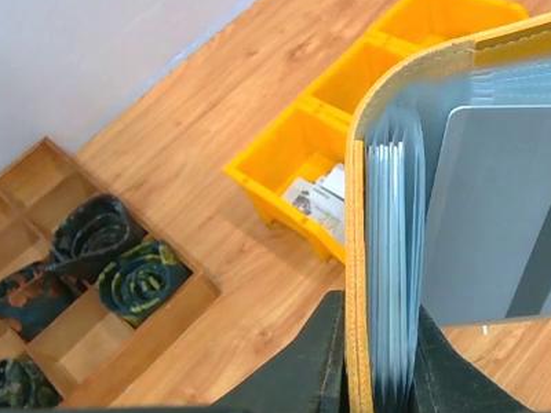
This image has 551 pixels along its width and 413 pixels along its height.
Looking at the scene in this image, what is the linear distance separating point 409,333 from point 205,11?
88.5 cm

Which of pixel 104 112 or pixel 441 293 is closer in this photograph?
pixel 441 293

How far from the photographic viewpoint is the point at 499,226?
154 mm

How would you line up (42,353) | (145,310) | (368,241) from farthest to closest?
(42,353), (145,310), (368,241)

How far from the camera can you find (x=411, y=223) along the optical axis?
11.6 cm

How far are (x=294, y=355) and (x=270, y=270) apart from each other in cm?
54.8

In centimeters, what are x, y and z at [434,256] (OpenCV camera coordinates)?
(4.4, 1.4, 15.9)

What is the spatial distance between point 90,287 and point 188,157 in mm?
215

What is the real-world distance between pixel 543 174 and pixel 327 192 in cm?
52.6

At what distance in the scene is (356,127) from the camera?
11.8 cm

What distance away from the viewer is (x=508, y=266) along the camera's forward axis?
16.7 cm

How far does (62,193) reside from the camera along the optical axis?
79.6 centimetres

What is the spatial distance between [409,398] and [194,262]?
1.984ft

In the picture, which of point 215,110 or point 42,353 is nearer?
point 42,353

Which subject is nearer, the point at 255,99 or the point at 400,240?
the point at 400,240

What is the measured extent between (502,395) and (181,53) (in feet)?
2.936

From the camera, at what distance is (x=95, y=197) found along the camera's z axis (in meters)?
0.703

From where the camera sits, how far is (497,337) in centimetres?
52.2

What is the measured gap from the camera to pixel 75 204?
79.1 cm

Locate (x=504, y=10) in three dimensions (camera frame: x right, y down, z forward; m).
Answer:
(0.266, -0.229, 0.666)

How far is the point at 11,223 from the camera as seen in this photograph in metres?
0.782

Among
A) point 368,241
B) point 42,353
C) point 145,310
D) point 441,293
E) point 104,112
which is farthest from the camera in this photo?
point 104,112

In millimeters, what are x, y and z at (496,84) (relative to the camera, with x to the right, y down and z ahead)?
(50, -28, 131)
